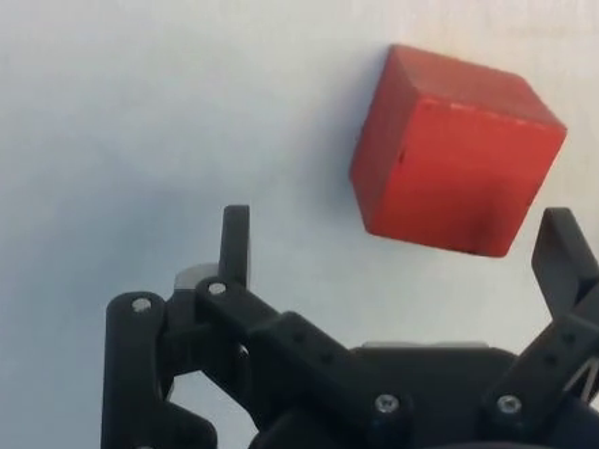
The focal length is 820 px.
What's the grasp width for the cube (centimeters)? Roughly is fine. 7
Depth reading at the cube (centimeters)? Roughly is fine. 26
